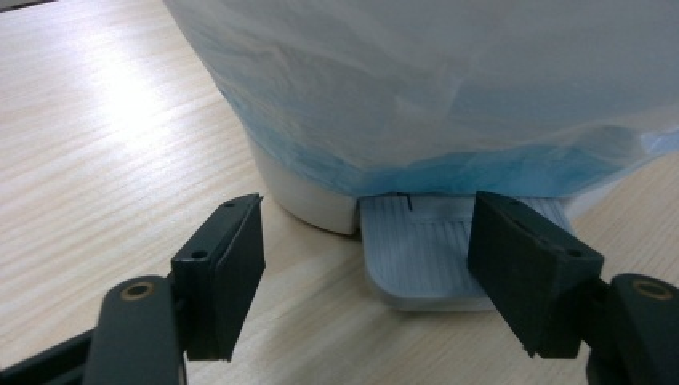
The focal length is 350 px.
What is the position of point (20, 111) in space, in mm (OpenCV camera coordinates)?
(-190, -48, 205)

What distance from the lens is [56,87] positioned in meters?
0.223

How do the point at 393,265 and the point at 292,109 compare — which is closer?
the point at 292,109

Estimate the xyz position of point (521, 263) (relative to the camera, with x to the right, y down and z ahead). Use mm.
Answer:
(40, 16, 76)

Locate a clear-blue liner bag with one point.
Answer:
(417,97)

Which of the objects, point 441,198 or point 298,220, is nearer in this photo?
point 441,198

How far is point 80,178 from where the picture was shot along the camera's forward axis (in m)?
0.169

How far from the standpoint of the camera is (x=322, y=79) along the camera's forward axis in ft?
0.244

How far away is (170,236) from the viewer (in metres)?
0.147

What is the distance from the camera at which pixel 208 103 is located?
0.210 metres

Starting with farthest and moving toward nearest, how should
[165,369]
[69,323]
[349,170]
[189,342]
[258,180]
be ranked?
1. [258,180]
2. [69,323]
3. [349,170]
4. [189,342]
5. [165,369]

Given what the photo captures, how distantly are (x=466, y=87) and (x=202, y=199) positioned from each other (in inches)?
5.18

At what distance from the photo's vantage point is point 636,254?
5.52 inches

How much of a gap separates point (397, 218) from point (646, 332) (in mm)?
62

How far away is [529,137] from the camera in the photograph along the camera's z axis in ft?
0.241

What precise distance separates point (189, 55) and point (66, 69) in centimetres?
8.2

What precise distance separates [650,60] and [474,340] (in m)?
0.096

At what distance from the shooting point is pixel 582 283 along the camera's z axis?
0.217 feet
